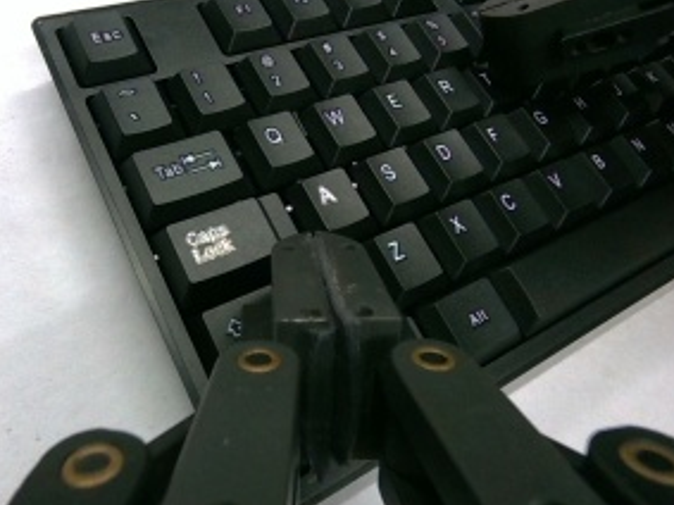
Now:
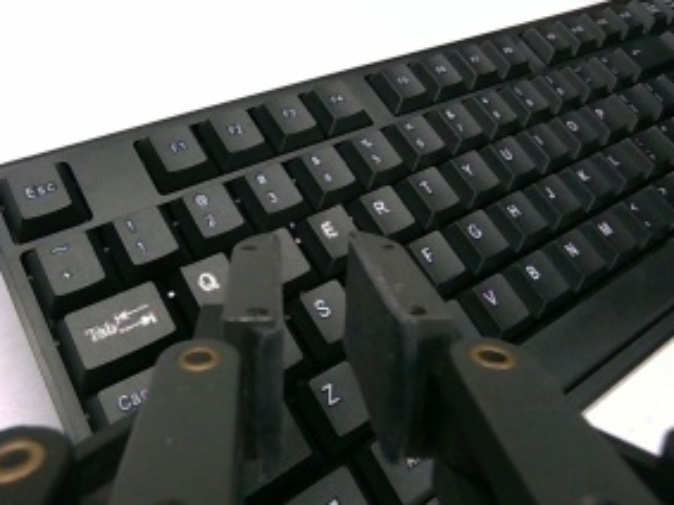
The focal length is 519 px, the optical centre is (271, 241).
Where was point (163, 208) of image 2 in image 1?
[228, 67]
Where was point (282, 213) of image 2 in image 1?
[347, 81]
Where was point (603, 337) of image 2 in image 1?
[667, 230]
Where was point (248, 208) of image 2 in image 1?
[314, 75]
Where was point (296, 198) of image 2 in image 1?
[362, 68]
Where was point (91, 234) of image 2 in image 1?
[157, 84]
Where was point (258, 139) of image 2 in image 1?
[324, 10]
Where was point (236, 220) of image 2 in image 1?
[303, 83]
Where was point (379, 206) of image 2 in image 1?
[445, 84]
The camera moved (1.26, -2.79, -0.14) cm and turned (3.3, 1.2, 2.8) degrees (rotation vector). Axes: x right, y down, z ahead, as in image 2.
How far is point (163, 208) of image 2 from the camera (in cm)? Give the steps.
Same point in image 1: (228, 67)
Lens distortion: small
Without the rotation = (228, 67) rotated by (-3.3, -1.2, -2.8) degrees = (210, 102)
Disparity in y = 102 - 208 = -106 px
Pixels from centre = 102 - 241 = -139 px
Depth = (focal length * move down - pixels from centre * move ahead) / disparity = (519 * (-2.79) - (-139) * (-0.14)) / (-106) = (-1448.01 - 19.46) / (-106) = -1467.47 / (-106) = 13.8 cm
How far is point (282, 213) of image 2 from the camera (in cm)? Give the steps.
Same point in image 1: (347, 81)
Lens distortion: small
Without the rotation = (347, 81) rotated by (-3.3, -1.2, -2.8) degrees = (328, 110)
Disparity in y = 110 - 213 = -103 px
Pixels from centre = 110 - 241 = -131 px
Depth = (focal length * move down - pixels from centre * move ahead) / disparity = (519 * (-2.79) - (-131) * (-0.14)) / (-103) = (-1448.01 - 18.34) / (-103) = -1466.35 / (-103) = 14.2 cm
